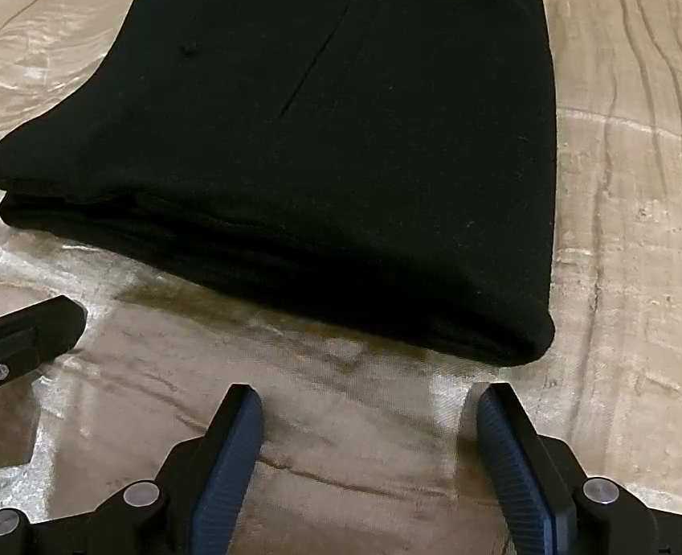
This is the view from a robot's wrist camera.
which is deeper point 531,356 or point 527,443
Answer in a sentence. Comparing point 527,443 and point 531,356, the more distant object is point 531,356.
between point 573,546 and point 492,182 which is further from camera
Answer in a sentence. Depth comparison of point 573,546 and point 492,182: the farther is point 492,182.
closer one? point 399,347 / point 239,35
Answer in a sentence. In the comparison between point 399,347 and point 239,35, the closer to the camera is point 399,347.
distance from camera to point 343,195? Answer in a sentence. Looking through the camera, point 343,195 is about 122mm away.
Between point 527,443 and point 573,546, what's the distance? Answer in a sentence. The distance of point 527,443 from point 573,546 is about 27mm.
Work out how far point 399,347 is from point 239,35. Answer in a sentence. A string stretched from point 399,347 to point 239,35 would measure 143mm.
